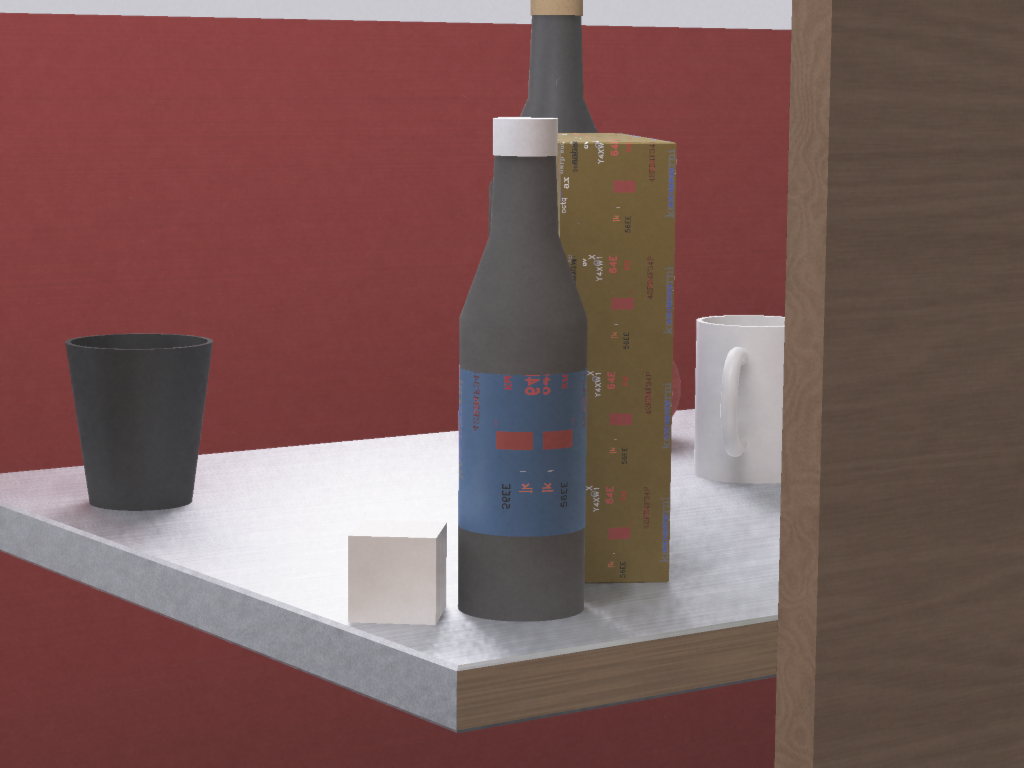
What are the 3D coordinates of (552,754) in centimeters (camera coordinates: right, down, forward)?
(3.5, 31.7, 211.9)

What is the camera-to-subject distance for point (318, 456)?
5.326ft

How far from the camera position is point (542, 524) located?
44.88 inches

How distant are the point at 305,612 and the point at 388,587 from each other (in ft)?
0.166

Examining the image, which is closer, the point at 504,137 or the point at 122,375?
the point at 504,137

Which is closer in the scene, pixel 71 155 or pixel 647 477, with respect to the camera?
pixel 647 477

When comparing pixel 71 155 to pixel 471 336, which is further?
pixel 71 155

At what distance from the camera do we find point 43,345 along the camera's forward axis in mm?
1804

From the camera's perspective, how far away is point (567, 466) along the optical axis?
1143mm

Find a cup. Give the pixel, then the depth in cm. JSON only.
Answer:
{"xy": [139, 416], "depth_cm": 140.5}

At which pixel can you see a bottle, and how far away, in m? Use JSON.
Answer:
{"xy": [522, 398], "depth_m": 1.131}

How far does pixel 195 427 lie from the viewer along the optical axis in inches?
56.35

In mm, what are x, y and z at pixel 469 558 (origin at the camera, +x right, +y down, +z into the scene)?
(-20, 81, 1153)

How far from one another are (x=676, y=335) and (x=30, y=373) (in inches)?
23.79

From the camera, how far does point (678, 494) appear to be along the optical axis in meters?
1.491

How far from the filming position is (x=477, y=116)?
200.3 cm

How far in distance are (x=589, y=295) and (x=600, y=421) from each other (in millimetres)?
63

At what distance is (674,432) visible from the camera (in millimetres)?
1745

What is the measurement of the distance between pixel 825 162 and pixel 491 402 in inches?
13.11
